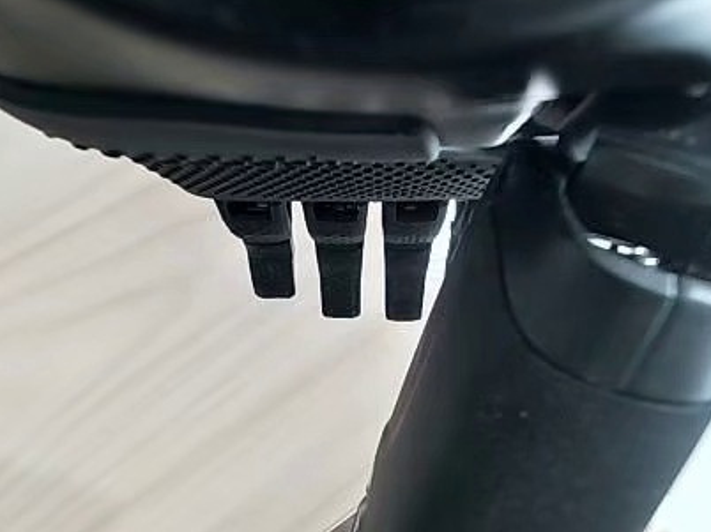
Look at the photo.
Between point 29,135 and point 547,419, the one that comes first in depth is point 547,419.
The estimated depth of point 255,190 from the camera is 10.0 cm.
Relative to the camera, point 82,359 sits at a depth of 23.8 cm.
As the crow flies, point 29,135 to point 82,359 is 9.3 cm.
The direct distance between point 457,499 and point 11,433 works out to 23.6 cm.
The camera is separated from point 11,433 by 23.6 cm.
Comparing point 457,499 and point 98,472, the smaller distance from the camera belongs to point 457,499.
